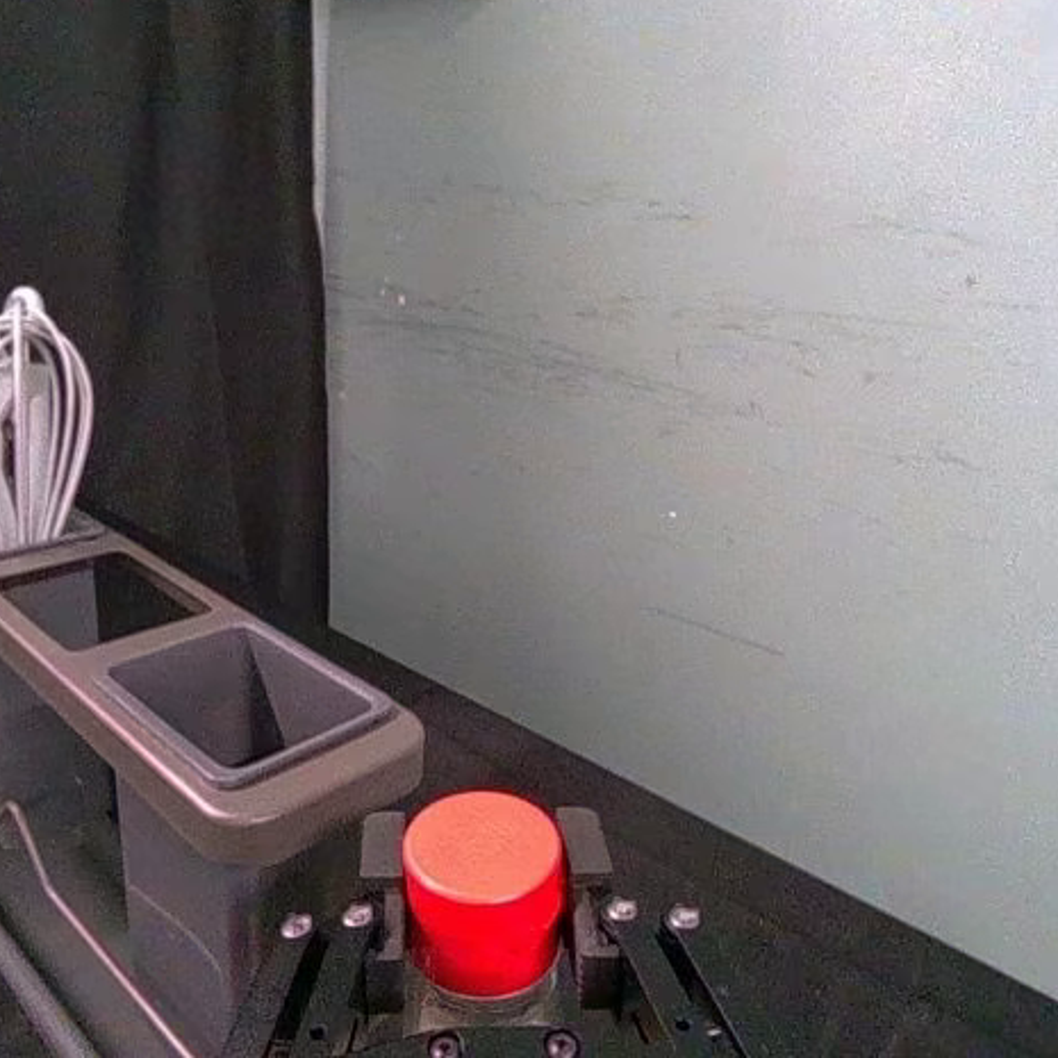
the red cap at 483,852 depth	13.9 centimeters
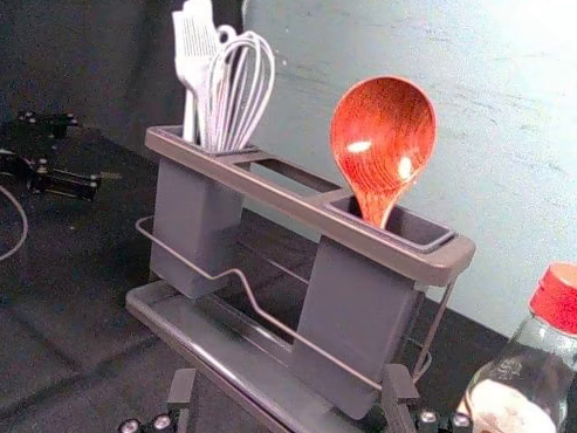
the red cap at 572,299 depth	20.3 centimeters
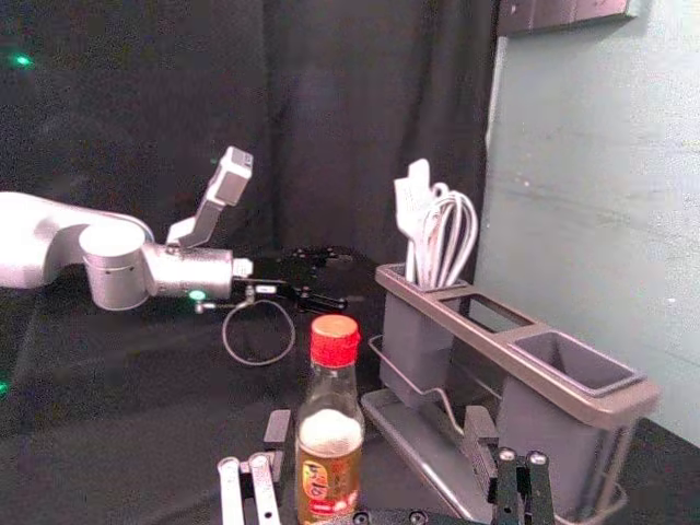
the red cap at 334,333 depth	26.3 centimeters
